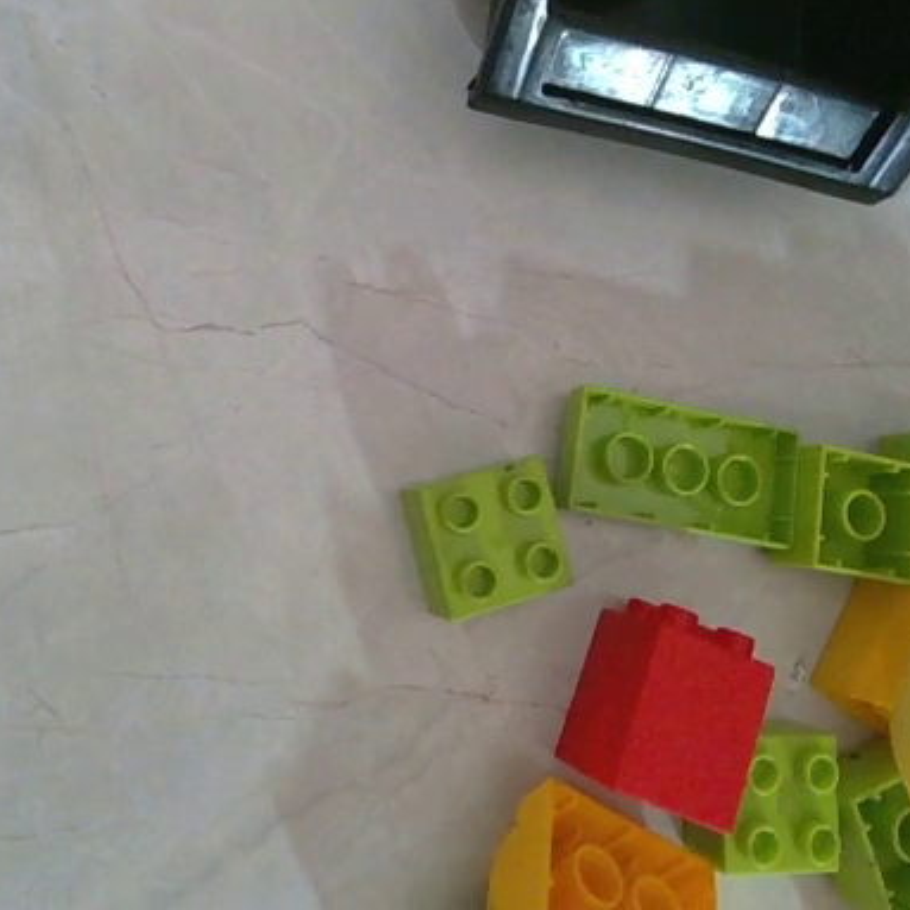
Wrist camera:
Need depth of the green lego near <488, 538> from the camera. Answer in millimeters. 217
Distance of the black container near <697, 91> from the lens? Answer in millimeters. 230
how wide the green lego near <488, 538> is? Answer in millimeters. 35
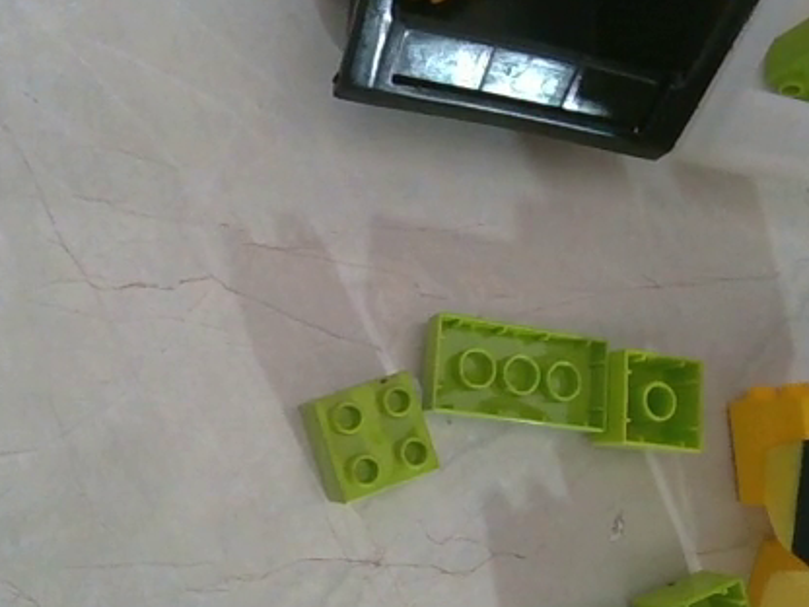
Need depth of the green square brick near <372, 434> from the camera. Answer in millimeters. 226
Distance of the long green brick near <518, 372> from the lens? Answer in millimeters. 255
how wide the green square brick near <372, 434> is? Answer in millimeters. 35
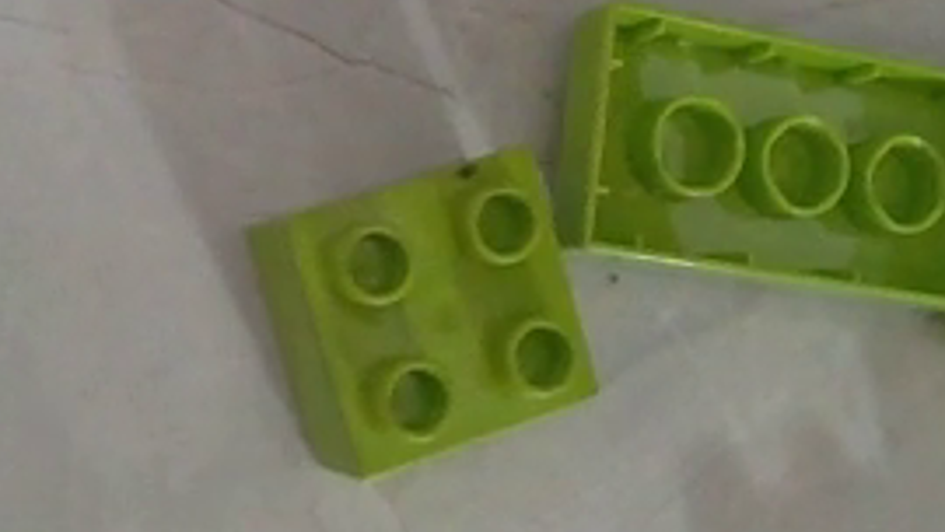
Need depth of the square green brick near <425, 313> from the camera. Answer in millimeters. 158
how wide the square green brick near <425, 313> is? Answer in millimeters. 35
